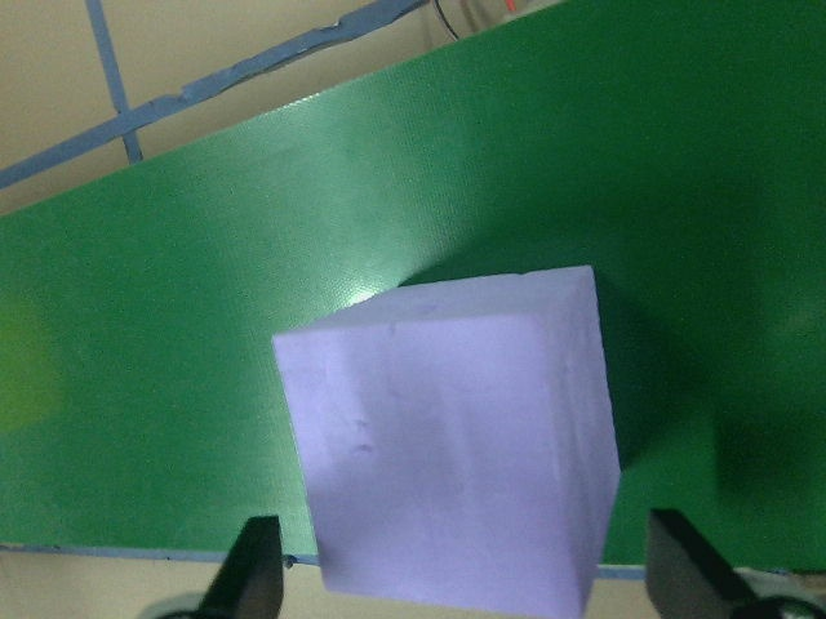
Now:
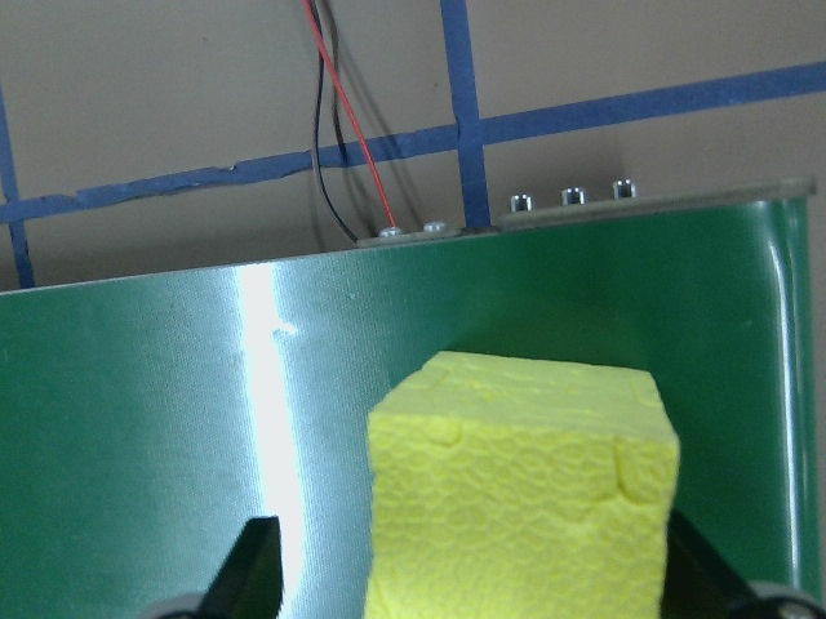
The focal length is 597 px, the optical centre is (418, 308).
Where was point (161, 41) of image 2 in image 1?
out of view
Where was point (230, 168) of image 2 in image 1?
[334, 24]
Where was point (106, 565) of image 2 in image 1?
[258, 444]
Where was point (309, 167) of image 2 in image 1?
[422, 2]
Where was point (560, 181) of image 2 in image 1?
out of view
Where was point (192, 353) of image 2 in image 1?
[325, 191]
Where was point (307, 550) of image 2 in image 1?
hidden
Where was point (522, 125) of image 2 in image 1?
out of view
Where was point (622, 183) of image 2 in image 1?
out of view
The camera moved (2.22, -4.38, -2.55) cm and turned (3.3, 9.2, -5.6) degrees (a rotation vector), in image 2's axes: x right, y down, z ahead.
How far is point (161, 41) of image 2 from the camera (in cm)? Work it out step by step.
Same point in image 1: out of view, so can't triangulate
Estimated depth ≈ 26.8 cm
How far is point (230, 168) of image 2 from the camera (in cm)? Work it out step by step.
Same point in image 1: (334, 24)
Lens distortion: small
Corrected for the turn = (334, 24) rotated by (-3.3, -9.2, 5.6) degrees = (264, 45)
Shift in y = 45 − 168 = -123 px
Pixels from centre = 45 − 308 = -263 px
Depth = (focal length × move down − pixels from centre × move ahead) / shift = (597 × (-4.38) − (-263) × (-2.55)) / (-123) = (-2614.86 − 670.65) / (-123) = -3285.51 / (-123) = 26.7 cm
